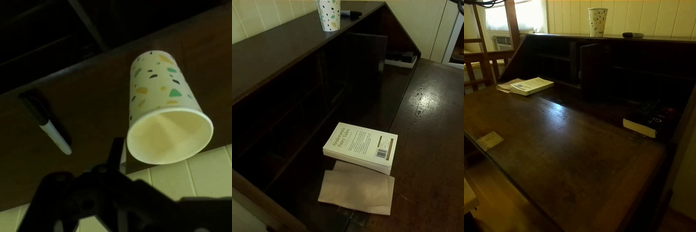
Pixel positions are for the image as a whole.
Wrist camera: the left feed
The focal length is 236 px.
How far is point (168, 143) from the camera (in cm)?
25.9
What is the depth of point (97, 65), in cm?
28.6
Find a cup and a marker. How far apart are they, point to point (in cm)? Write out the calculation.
Cup: at (160, 83), depth ≈ 22.7 cm
Marker: at (48, 124), depth ≈ 32.8 cm
Difference in the image plane ≈ 15.5 cm
Depth difference = 32.8 - 22.7 = 10.1 cm
Total distance = √(difference in the image plane² + depth difference²) = √(15.5² + 10.1²) = 18.5 cm
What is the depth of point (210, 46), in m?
0.285
